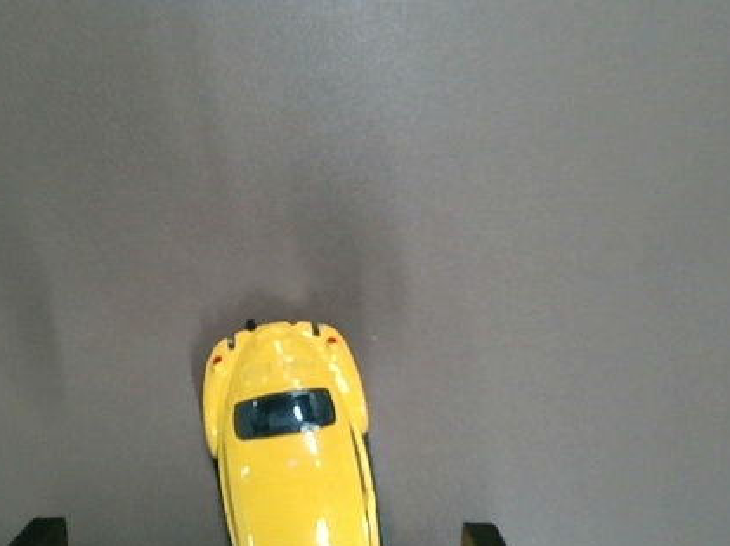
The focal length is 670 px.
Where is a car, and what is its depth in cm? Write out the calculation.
Location: (285, 411)
Opposite edges: (225, 510), (373, 485)
Apparent span = sqrt((373 - 225)**2 + (510 - 485)**2) = 150 px
Actual span ~ 4.0 cm
Distance = focal length * actual span / apparent span = 670 * 4.0 / 150 = 17.9 cm
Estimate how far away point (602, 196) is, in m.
0.20
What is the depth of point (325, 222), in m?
0.20
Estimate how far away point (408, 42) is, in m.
0.20
